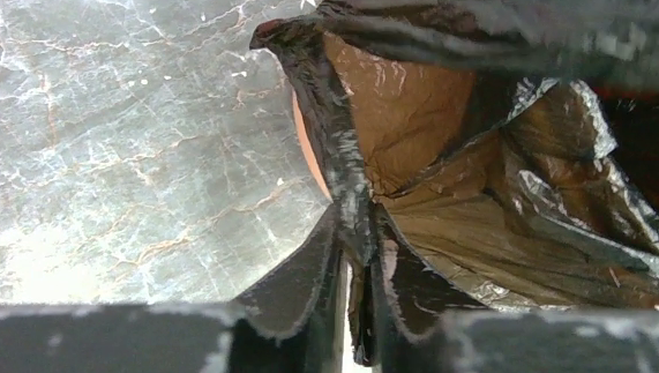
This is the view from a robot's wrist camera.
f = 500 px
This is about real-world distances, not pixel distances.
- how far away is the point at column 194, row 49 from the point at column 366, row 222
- 23.7 centimeters
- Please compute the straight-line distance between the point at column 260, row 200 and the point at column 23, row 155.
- 13.4 centimeters
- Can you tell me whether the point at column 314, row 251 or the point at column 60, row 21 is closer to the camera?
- the point at column 314, row 251
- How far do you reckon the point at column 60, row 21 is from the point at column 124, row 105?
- 5.8 centimeters
